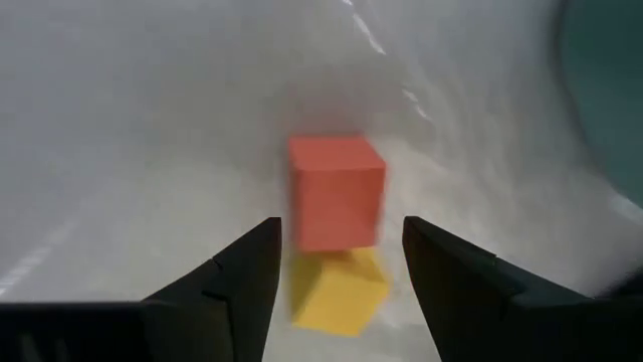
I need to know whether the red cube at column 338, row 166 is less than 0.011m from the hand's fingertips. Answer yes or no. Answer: No
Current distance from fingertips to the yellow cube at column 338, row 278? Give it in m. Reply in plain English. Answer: The yellow cube at column 338, row 278 sits 0.015m from the gripper's fingertips.
